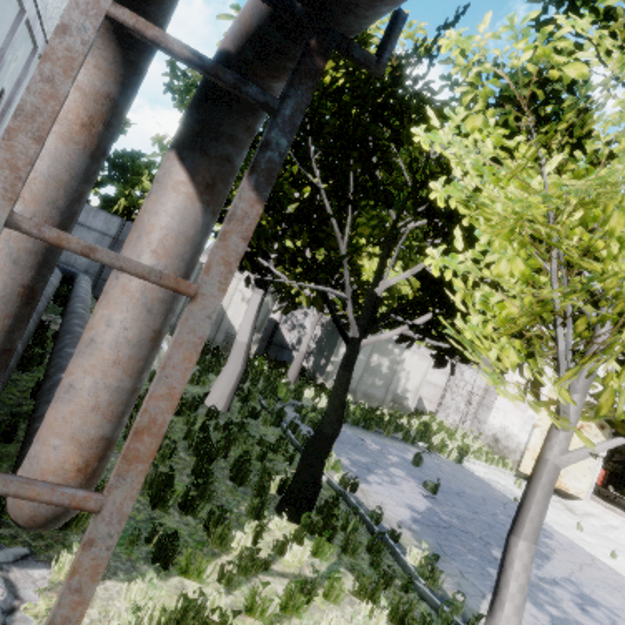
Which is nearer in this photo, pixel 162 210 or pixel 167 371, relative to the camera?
pixel 167 371

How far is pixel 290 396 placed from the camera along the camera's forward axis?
736 inches

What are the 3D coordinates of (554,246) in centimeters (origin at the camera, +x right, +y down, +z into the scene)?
(181, -50, 385)

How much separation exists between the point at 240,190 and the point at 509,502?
1794cm

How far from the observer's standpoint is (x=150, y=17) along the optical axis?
140 inches

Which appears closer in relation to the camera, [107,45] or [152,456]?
[152,456]

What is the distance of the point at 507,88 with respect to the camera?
573cm

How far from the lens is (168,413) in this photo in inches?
106

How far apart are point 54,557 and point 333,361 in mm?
19333

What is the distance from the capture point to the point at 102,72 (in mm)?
3776

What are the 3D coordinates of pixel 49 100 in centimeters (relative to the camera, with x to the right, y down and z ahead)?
(-112, -92, 227)

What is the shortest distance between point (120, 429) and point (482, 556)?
9.67 meters

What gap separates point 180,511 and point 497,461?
63.5 feet

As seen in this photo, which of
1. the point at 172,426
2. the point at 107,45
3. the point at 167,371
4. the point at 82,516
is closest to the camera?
the point at 167,371

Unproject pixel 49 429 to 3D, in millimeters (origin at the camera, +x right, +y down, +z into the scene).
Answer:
(-1968, 855, 4211)

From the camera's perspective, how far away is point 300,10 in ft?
8.47

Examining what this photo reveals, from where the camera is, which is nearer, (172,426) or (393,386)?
(172,426)

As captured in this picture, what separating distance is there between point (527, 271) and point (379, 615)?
5.22 m

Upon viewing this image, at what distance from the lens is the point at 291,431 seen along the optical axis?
14850 millimetres

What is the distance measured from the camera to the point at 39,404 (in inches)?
258

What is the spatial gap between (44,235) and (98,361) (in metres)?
1.98

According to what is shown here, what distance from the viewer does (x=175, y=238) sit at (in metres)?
4.17

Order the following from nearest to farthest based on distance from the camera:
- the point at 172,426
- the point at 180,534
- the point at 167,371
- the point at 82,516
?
the point at 167,371 → the point at 82,516 → the point at 180,534 → the point at 172,426
